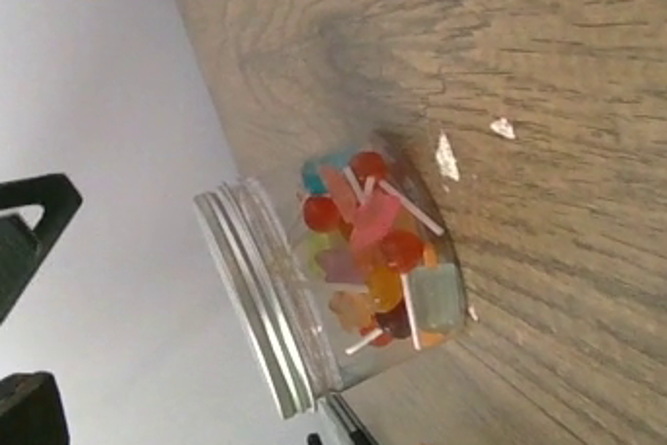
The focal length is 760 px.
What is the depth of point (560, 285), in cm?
18.5
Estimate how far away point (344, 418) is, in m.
0.65
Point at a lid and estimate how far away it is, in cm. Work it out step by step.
Pixel: (256, 293)
Opposite edges: (215, 192), (309, 409)
Size in pixels = √((309 - 215)² + (409 - 192)²) = 236 px
True size ≈ 7.4 cm
Distance = focal length · true size / size in pixels = 760 · 7.4 / 236 = 23.8 cm
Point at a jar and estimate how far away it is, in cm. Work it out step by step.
Pixel: (330, 244)
Opposite edges: (294, 164), (385, 369)
Size in pixels = √((385 - 294)² + (369 - 164)²) = 224 px
True size ≈ 7.4 cm
Distance = focal length · true size / size in pixels = 760 · 7.4 / 224 = 25.1 cm
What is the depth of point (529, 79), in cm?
16.2
